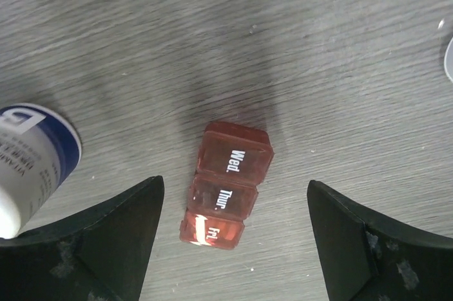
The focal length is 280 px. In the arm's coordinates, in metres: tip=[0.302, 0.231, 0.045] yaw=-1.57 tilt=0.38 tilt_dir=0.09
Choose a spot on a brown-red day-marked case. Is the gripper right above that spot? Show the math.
Brown-red day-marked case: pixel (228, 186)
Where the gripper would land: (234, 175)
Gap right in the picture ≈ -0.003 m
Gap up in the picture ≈ -0.007 m
Picture right, in the arm's axes = (cos(yaw), sin(yaw)) = (cos(-1.57), sin(-1.57)) = (0.001, -1.000)
Picture up, in the arm's axes = (-sin(yaw), cos(yaw)) = (1.000, 0.001)
Move = gap right · picture right + gap up · picture up = -0.003 · (0.001, -1.000) + (-0.007) · (1.000, 0.001) = (-0.007, 0.003) m
New position = tip + move = (0.302, 0.231) + (-0.007, 0.003) = (0.295, 0.234) m
Distance to move = √((-0.007)² + 0.003²) = 0.008 m
Lined up (within 0.02 m)? 0.008 < 0.02, so yes
